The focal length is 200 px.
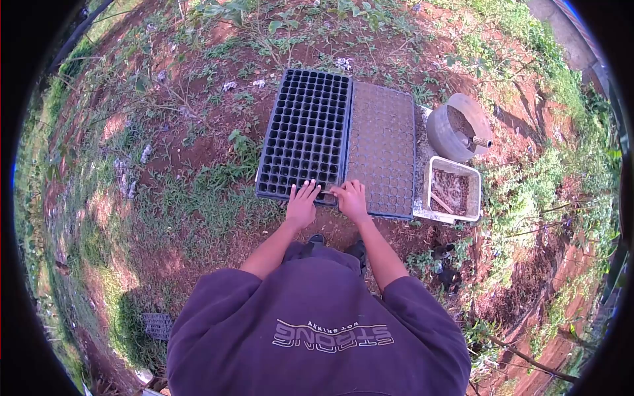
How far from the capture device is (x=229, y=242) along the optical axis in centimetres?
140.1

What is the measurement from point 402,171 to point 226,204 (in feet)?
4.081

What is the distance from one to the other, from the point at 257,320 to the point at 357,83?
2.724ft

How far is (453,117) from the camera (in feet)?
2.220

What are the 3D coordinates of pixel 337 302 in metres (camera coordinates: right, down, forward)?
(0.020, 0.160, 0.283)

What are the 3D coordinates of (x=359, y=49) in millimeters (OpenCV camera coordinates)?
(359, -1578, 1679)

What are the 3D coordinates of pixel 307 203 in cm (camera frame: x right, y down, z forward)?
(-5.1, 1.0, 60.3)

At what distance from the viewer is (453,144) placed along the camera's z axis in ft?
1.969

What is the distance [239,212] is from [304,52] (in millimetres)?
1600

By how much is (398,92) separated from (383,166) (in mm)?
351

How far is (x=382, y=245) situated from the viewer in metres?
0.463

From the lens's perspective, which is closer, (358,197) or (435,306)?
(435,306)

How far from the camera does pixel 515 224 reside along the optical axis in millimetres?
1250

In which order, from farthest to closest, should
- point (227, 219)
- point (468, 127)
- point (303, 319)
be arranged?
point (227, 219)
point (468, 127)
point (303, 319)

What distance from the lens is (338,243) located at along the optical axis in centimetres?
139.3

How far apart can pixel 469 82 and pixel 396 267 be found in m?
2.552

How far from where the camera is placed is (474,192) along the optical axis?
709 mm

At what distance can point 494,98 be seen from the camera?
1.730 m

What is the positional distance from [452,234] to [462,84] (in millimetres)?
1752

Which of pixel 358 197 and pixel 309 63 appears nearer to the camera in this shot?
pixel 358 197

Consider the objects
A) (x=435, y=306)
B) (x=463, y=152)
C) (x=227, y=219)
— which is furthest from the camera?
(x=227, y=219)

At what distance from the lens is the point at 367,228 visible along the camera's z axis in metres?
0.522
